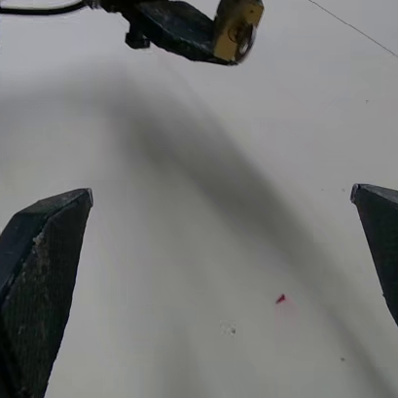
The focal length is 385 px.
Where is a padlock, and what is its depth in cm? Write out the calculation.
Position in the image: (237, 23)
Opposite edges: (215, 19), (254, 32)
Size in the image = √((254 − 215)² + (32 − 19)²) = 41 px
Physical size ≈ 1.6 cm
Distance = focal length × physical size ÷ size in the image = 385 × 1.6 ÷ 41 = 15.0 cm
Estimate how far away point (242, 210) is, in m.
0.259
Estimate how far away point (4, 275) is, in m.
0.060
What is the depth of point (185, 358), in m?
0.193
